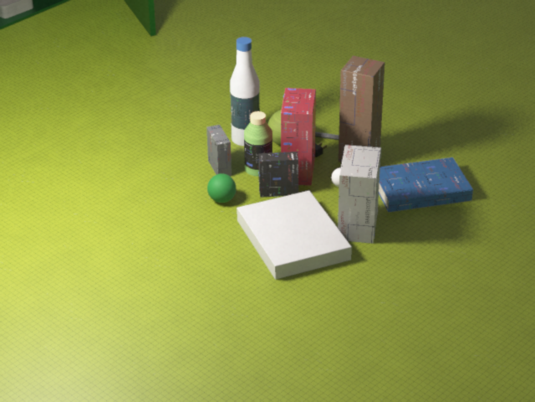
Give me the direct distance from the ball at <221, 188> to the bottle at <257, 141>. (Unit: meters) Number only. 0.13
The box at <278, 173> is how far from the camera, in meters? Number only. 2.42
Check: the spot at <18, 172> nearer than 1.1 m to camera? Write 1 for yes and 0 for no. 0
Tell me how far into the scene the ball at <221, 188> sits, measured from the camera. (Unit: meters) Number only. 2.40
